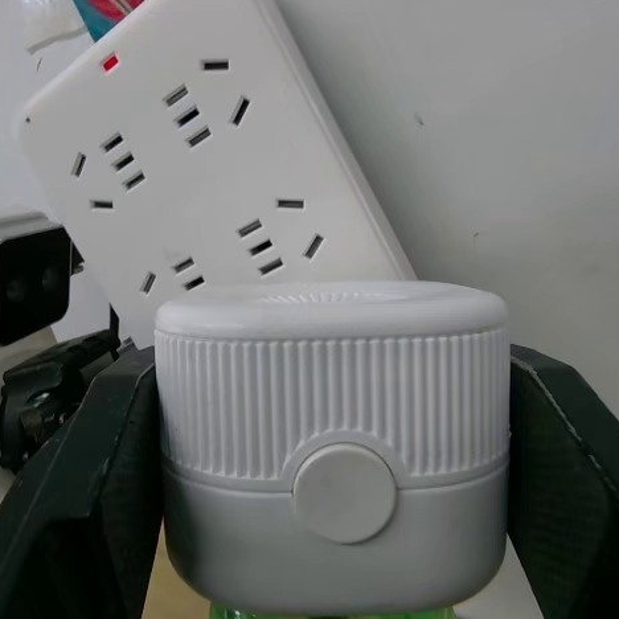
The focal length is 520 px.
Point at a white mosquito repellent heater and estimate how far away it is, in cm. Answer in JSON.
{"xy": [335, 413], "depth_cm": 7.0}
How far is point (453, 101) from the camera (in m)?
0.173
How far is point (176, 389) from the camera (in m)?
0.076
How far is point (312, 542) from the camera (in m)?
0.072
